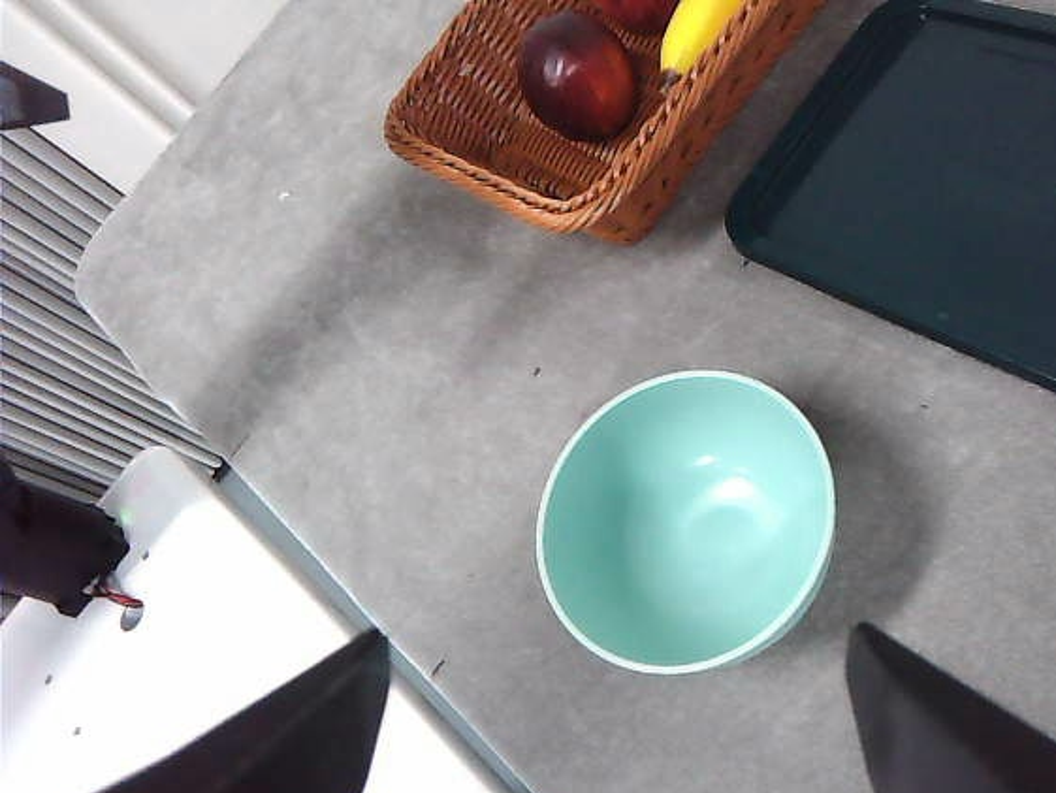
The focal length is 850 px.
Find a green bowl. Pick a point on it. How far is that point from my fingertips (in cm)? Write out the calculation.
Where the fingertips would meet: at (624, 653), depth ≈ 12.3 cm
Green bowl: at (688, 507), depth ≈ 37.3 cm
Ahead = object depth - fingertip depth = 37.3 - 12.3 = 25.0 cm
Right of the fingertips ≈ 3.0 cm
Down from the fingertips ≈ -0.4 cm
Total distance = sqrt(ahead^2 + right^2 + down^2) = sqrt(25.0^2 + 3.0^2 + (-0.4)^2) = 25.2 cm
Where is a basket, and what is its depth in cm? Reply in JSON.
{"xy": [462, 123], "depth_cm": 51.0}
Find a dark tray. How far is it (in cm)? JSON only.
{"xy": [985, 178], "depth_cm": 37.5}
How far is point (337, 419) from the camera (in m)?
0.499
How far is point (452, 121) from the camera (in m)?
0.507
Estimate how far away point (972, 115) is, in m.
0.389
